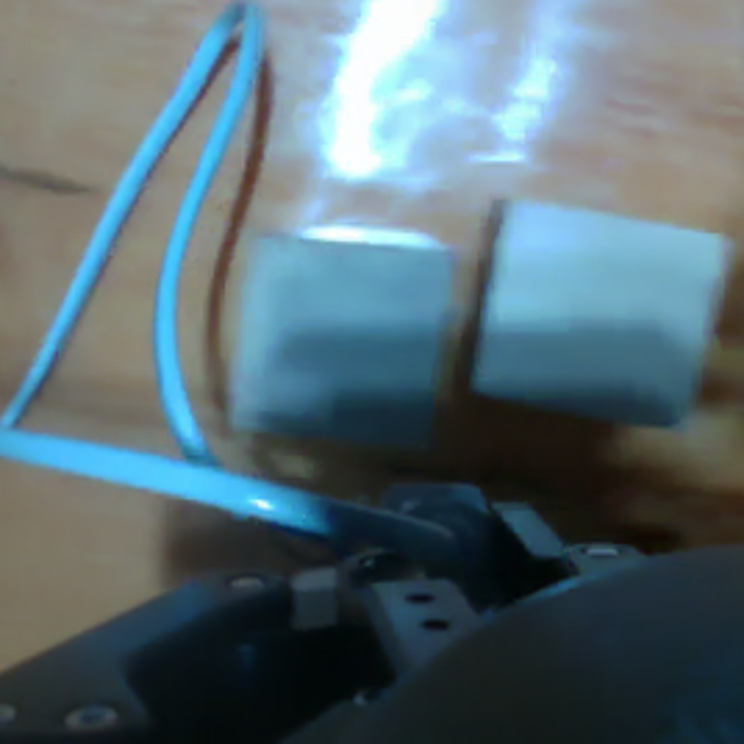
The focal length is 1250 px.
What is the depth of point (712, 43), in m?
0.34
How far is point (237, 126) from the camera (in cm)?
35.3
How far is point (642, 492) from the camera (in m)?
0.34
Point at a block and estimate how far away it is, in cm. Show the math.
Pixel: (606, 287)
Endpoints: (487, 294), (711, 336)
Span in the image = √((711 - 487)² + (336 - 294)²) = 228 px
Actual span ≈ 5.2 cm
Depth = focal length × actual span / span in the image = 1250 × 5.2 / 228 = 28.5 cm
